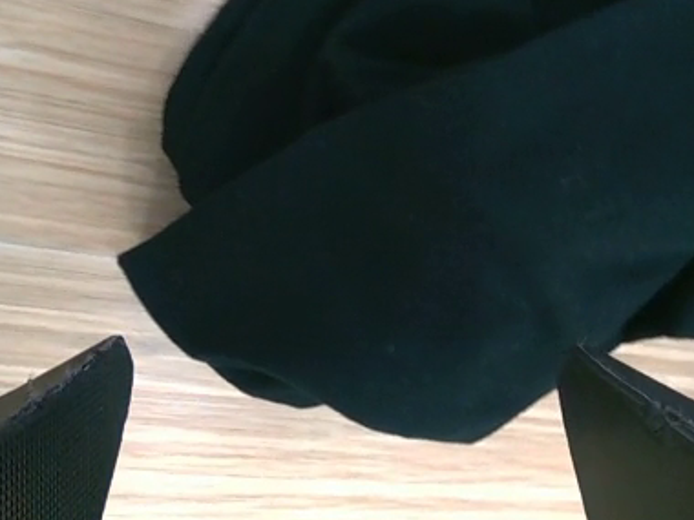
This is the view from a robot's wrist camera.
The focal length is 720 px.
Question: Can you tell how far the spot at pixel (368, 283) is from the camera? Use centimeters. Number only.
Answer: 17.4

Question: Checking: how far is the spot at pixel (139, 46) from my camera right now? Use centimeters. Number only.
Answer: 18.2

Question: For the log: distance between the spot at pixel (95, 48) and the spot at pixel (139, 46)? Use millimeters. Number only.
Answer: 11

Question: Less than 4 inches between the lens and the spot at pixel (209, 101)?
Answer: Nope

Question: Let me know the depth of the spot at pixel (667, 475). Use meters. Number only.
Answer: 0.098

